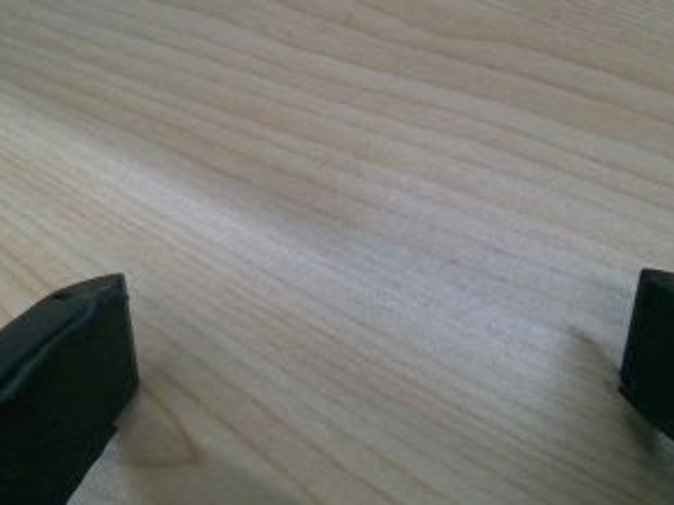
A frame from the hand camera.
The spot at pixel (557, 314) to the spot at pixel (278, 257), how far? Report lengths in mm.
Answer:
66 millimetres
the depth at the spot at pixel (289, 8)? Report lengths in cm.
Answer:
15.8 centimetres
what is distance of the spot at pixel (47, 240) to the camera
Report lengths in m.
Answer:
0.124 metres
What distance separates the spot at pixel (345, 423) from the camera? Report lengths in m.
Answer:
0.105 metres
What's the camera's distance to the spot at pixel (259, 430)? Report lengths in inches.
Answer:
4.1 inches
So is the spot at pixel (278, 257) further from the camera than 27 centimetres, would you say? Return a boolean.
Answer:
false
